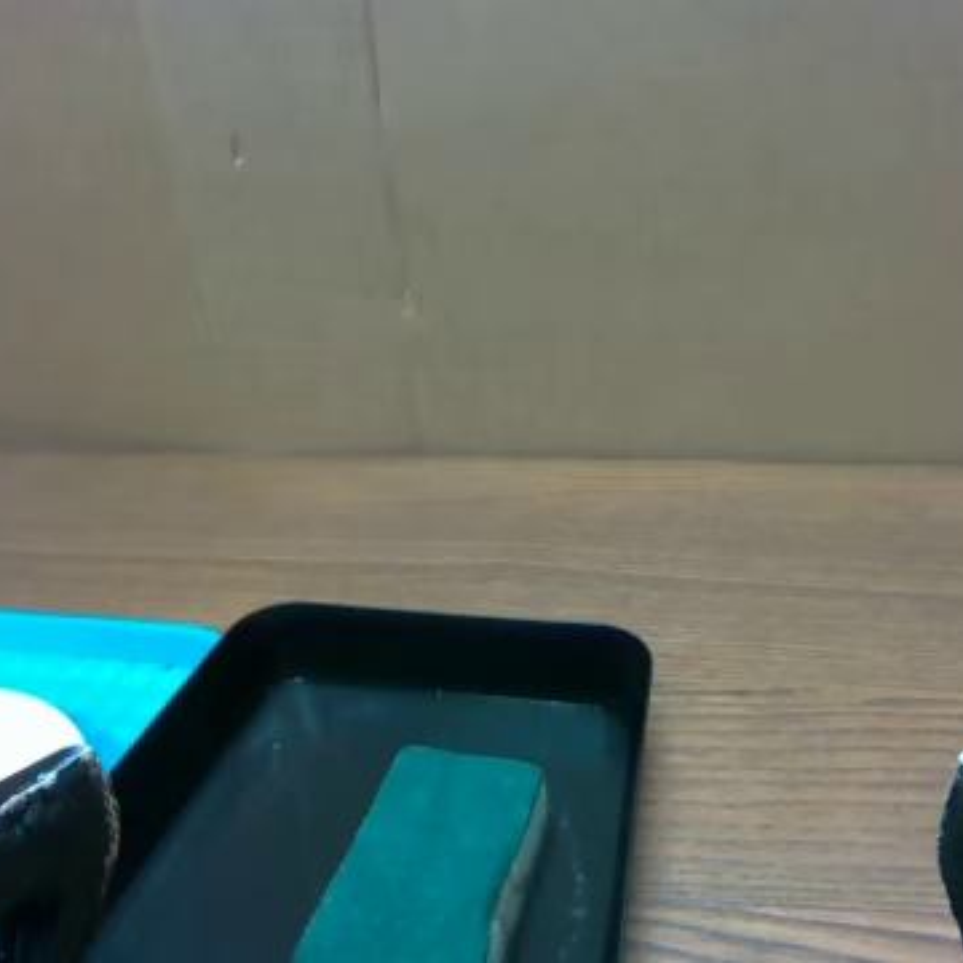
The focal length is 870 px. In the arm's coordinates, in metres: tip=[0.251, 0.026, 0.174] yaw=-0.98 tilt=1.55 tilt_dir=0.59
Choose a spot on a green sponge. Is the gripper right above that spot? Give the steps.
Green sponge: pixel (426, 892)
Going straight down, the gripper lands: below the picture
Error right in the picture ≈ -0.038 m
Error up in the picture ≈ 0.114 m
Picture right, in the arm's axes = (cos(yaw), sin(yaw)) = (cos(-0.98), sin(-0.98)) = (0.557, -0.830)
Picture up, in the arm's axes = (-sin(yaw), cos(yaw)) = (0.830, 0.557)
Move = error right × picture right + error up × picture up = -0.038 × (0.557, -0.830) + 0.114 × (0.830, 0.557) = (0.073, 0.095) m
Target = tip + move = (0.251, 0.026) + (0.073, 0.095) = (0.324, 0.121) m
Distance to move = √(0.073² + 0.095²) = 0.120 m
Lined up (within 0.02 m)? 0.120 ≥ 0.02, so no
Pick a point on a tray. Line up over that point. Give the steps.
Tray: pixel (330, 683)
Going straight down, the gripper lands: below the picture
Error right in the picture ≈ -0.100 m
Error up in the picture ≈ 0.251 m
Picture right, in the arm's axes = (cos(yaw), sin(yaw)) = (cos(-0.98), sin(-0.98)) = (0.557, -0.830)
Picture up, in the arm's axes = (-sin(yaw), cos(yaw)) = (0.830, 0.557)
Move = error right × picture right + error up × picture up = -0.100 × (0.557, -0.830) + 0.251 × (0.830, 0.557) = (0.153, 0.223) m
Target = tip + move = (0.251, 0.026) + (0.153, 0.223) = (0.404, 0.249) m
Distance to move = √(0.153² + 0.223²) = 0.270 m
Lined up before the move (within 0.02 m)? 0.270 ≥ 0.02, so no
